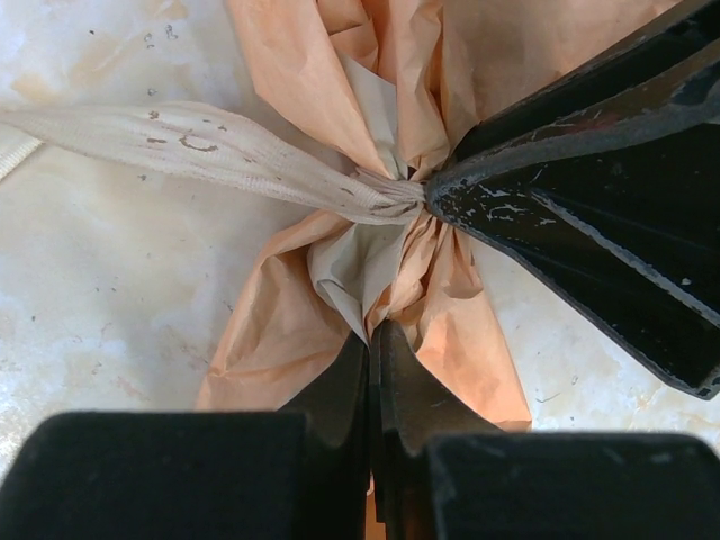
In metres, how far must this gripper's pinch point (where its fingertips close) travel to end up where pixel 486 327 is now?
0.034

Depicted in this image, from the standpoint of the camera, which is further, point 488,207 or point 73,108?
point 73,108

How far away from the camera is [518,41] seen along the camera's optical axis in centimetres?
14.1

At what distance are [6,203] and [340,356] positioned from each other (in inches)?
4.24

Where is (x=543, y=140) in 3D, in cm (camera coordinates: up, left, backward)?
(2.6, -3.6, -9.4)

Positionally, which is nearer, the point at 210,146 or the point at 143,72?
the point at 210,146

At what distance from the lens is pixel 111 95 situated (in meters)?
0.146

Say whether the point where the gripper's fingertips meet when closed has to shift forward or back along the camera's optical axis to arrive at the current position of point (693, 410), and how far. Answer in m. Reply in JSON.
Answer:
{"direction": "forward", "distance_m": 0.068}

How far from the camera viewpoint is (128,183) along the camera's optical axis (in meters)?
0.149

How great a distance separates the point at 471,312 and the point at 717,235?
2.83 inches

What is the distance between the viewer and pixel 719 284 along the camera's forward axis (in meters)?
0.085

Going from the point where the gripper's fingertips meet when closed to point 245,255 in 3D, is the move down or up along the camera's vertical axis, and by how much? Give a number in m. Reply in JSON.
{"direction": "up", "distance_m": 0.024}

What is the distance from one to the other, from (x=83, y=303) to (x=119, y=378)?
0.025 meters

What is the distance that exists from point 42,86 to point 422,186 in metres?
0.113

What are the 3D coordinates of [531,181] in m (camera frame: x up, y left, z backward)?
(0.019, -0.037, -0.105)

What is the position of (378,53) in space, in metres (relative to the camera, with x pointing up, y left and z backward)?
(0.060, -0.005, -0.134)

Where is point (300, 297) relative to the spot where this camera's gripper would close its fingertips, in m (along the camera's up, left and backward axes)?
(0.011, 0.024, -0.001)

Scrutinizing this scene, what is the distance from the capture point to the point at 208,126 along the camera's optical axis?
12.6 cm

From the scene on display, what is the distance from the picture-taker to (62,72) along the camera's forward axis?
0.468ft

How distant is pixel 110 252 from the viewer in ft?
0.488

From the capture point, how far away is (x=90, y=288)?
0.486 feet

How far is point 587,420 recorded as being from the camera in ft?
0.659

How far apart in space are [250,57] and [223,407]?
4.07 inches

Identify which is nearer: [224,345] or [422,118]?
[422,118]

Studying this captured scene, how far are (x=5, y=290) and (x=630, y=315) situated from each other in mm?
167
